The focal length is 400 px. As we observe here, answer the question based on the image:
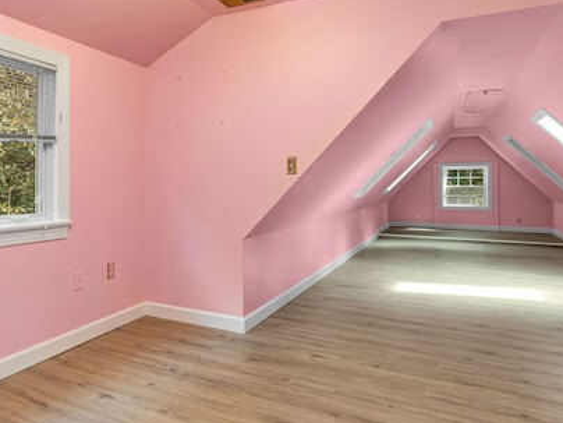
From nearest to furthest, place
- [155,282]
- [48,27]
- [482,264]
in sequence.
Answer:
[48,27], [155,282], [482,264]

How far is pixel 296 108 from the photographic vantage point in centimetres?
262

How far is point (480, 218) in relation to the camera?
913cm

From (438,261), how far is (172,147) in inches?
170

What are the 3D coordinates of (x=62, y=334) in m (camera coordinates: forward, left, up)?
(2.49, 1.42, -0.79)

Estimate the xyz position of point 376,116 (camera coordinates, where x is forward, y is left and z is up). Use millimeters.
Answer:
(2907, -665, 684)

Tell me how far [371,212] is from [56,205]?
602 cm

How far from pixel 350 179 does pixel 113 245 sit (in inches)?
90.9

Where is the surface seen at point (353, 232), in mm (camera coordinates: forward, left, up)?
(6264, -1047, -292)

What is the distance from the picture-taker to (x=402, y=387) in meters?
2.32

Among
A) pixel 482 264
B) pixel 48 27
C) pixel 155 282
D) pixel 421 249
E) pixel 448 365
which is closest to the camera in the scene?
pixel 48 27

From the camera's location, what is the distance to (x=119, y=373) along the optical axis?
2281mm

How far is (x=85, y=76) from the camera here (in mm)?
2522

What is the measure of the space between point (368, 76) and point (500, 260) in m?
4.65

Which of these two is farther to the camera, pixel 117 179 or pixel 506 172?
pixel 506 172

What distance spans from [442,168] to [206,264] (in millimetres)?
7535

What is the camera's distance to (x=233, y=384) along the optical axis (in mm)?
2241

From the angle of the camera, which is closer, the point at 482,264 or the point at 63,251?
the point at 63,251

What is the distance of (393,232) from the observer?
8.86 meters

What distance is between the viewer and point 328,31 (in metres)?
2.49

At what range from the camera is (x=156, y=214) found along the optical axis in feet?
10.3

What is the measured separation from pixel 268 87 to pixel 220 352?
5.84 feet

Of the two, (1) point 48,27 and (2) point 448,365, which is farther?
(2) point 448,365
